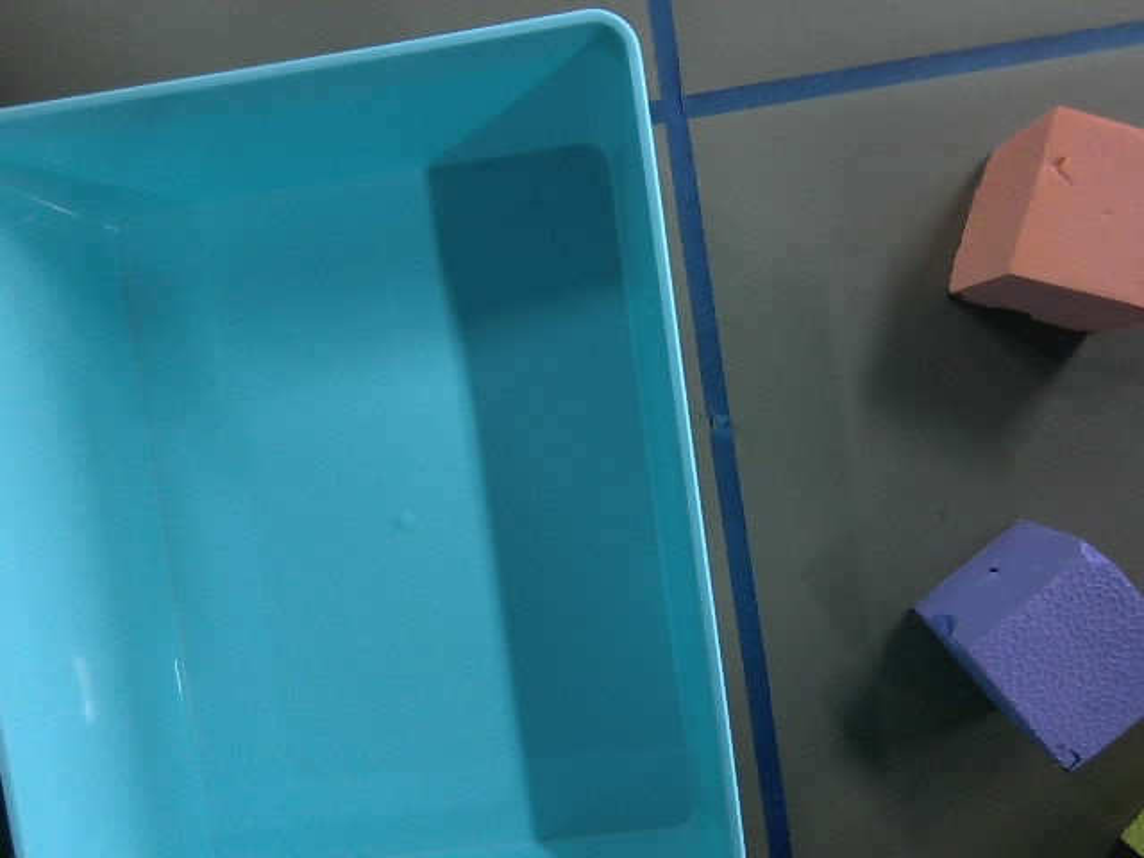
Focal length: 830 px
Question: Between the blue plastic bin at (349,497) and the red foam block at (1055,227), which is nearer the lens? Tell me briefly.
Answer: Going with the red foam block.

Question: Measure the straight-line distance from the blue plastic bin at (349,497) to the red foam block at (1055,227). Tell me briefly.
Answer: 11.7 in or so.

